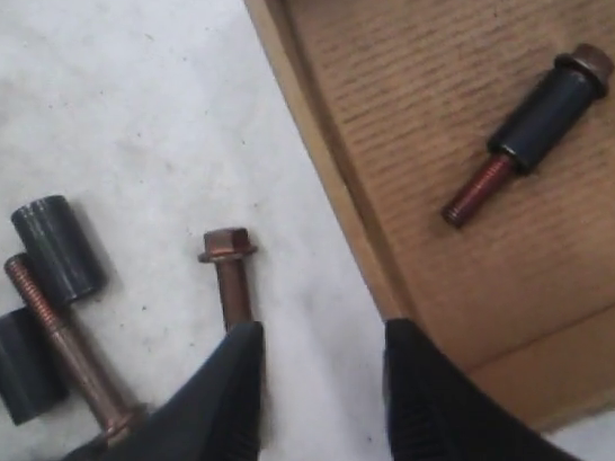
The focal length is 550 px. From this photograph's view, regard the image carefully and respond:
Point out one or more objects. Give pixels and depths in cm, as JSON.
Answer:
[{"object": "bolt", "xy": [230, 281], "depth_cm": 18.7}, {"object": "box wall", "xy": [319, 147], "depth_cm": 15.7}]

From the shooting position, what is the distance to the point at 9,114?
19.7 cm

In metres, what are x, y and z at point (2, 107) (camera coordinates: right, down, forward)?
(-0.107, -0.043, 0.197)

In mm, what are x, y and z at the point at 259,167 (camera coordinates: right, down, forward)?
(-17, -23, 197)

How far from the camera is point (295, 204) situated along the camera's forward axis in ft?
0.647

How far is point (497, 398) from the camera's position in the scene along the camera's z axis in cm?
17.1

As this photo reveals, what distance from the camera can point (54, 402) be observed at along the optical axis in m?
0.186

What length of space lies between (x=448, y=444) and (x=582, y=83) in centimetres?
14.8

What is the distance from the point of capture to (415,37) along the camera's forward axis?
0.193 metres

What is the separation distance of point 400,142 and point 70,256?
118mm

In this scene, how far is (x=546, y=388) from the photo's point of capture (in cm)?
16.6

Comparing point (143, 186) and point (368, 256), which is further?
point (143, 186)

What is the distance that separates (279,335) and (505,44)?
131 millimetres

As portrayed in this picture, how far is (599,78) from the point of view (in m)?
0.179

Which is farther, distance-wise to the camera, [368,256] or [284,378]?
[284,378]

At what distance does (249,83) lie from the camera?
0.196 meters

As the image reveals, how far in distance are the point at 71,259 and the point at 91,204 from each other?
0.024 meters
